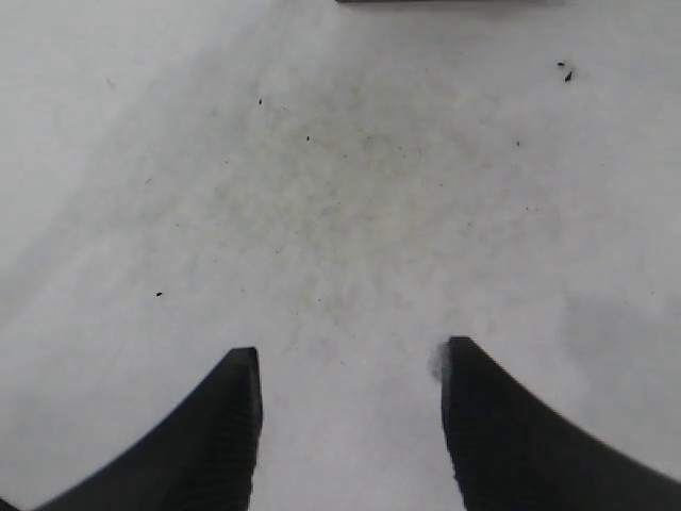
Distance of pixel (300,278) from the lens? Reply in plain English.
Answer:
Roughly 31.3 centimetres.
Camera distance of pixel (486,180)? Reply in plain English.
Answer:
It's roughly 29.0 centimetres from the lens.
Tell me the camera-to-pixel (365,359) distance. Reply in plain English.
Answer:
Around 28.1 centimetres.
